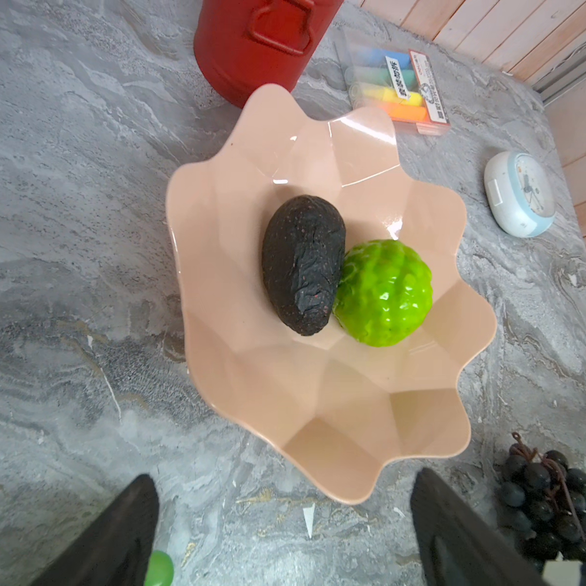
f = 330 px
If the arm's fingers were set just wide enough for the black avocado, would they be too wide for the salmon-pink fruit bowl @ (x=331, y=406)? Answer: No.
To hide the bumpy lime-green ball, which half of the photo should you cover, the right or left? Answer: Right.
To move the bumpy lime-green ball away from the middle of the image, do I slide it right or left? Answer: Right.
